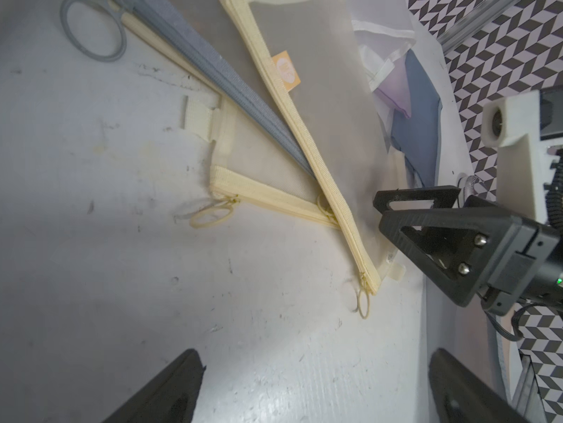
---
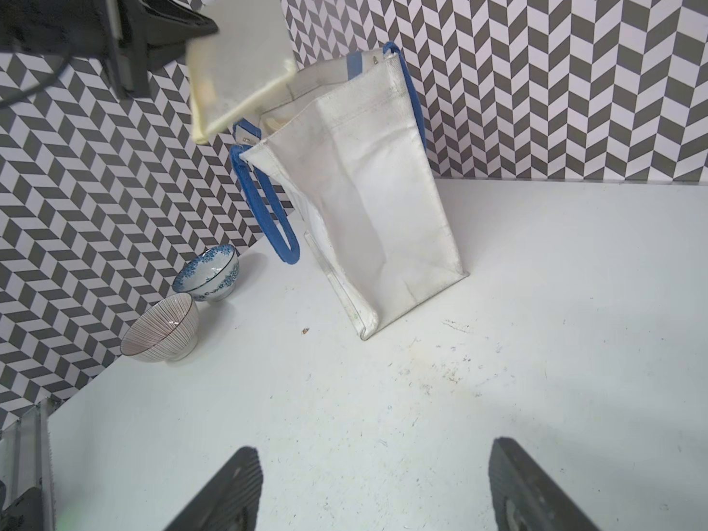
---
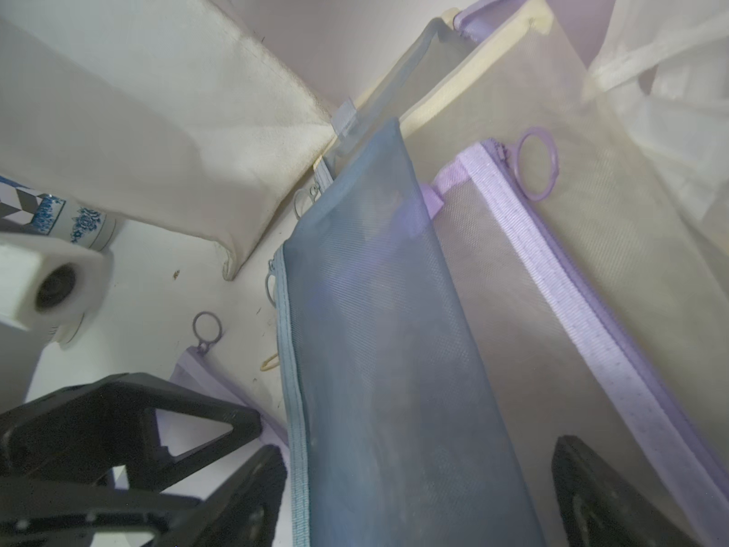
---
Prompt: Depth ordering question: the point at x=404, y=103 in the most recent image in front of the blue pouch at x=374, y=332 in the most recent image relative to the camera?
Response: no

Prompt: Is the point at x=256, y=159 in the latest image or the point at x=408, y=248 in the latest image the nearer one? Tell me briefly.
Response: Looks like the point at x=408, y=248 in the latest image.

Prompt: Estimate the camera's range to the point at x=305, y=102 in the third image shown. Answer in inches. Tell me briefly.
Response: Roughly 8.3 inches.

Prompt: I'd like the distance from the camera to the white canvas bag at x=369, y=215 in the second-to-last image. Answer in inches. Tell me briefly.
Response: I'd say 13.0 inches.

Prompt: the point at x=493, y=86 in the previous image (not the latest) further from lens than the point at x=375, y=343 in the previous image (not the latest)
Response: yes

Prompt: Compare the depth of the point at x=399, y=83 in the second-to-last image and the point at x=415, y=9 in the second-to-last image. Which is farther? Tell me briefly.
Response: The point at x=415, y=9 in the second-to-last image is further away.

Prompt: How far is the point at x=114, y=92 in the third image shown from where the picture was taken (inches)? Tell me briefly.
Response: Looks like 7.3 inches.

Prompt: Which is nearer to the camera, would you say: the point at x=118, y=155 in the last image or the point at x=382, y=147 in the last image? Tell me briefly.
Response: It's the point at x=382, y=147 in the last image.

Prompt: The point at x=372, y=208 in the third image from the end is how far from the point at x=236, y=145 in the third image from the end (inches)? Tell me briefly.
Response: Estimated: 5.8 inches.

